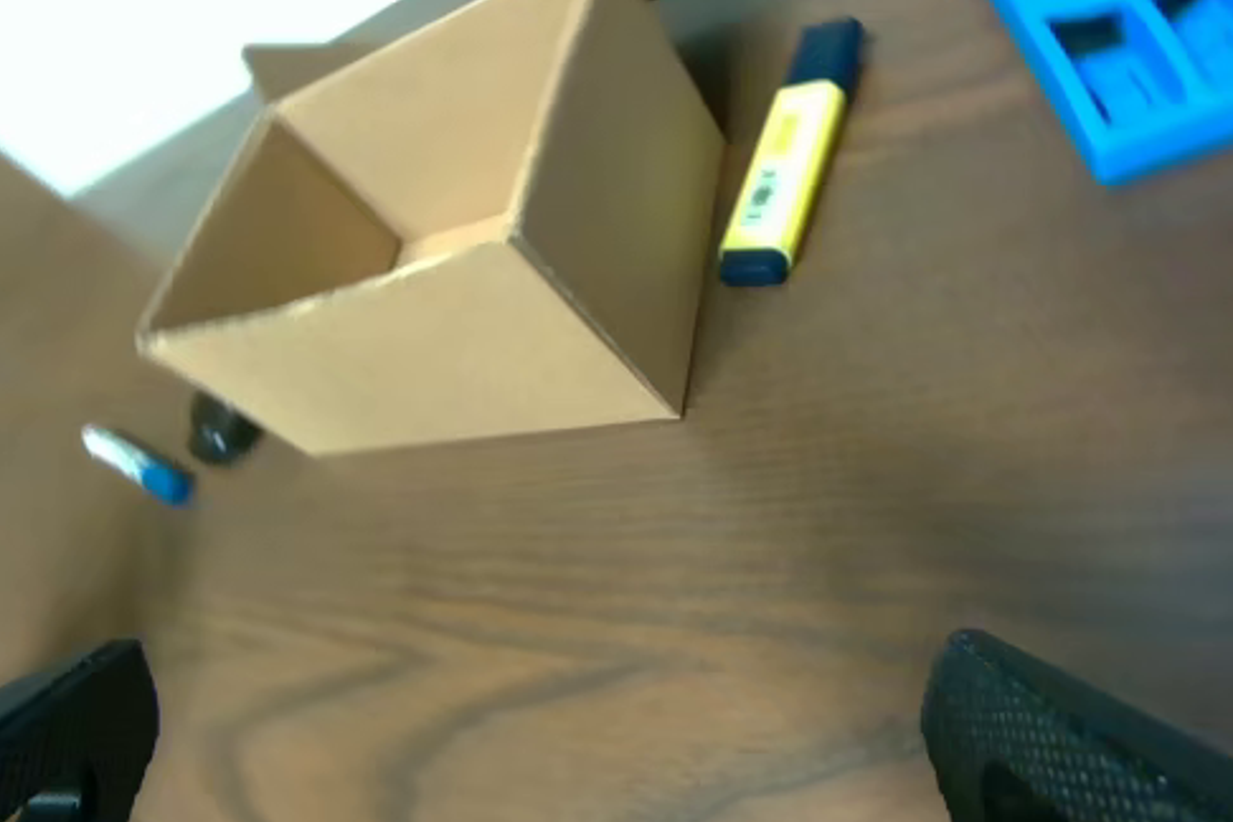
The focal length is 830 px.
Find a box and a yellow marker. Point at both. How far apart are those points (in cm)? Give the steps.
Box: at (432, 285), depth ≈ 23.3 cm
Yellow marker: at (810, 102), depth ≈ 29.8 cm
Gap in the image plane ≈ 15.0 cm
Depth gap = 29.8 - 23.3 = 6.5 cm
Straight-line distance = sqrt(gap in the image plane^2 + depth gap^2) = sqrt(15.0^2 + 6.5^2) = 16.3 cm
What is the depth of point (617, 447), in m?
0.284
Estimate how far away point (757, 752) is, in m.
0.207
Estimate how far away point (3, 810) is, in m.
0.072
